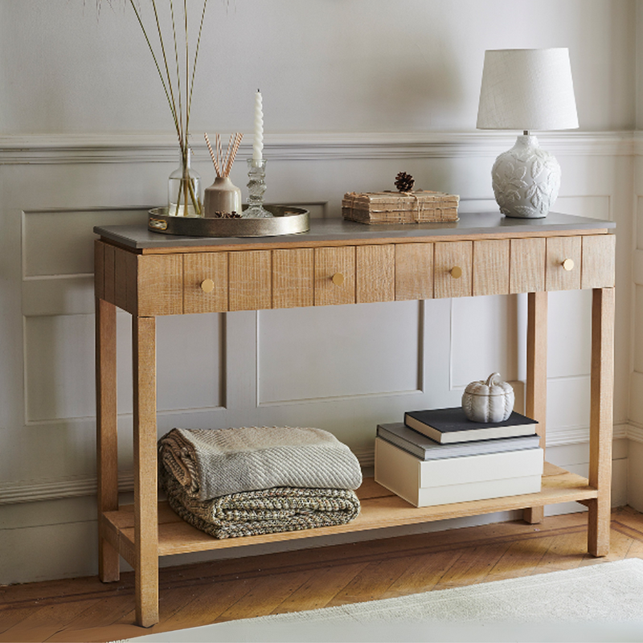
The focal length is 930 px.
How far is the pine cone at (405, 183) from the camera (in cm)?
237.5
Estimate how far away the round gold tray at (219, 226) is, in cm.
203.9
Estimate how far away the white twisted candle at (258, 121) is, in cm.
212.5
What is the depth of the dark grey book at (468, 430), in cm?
242.6
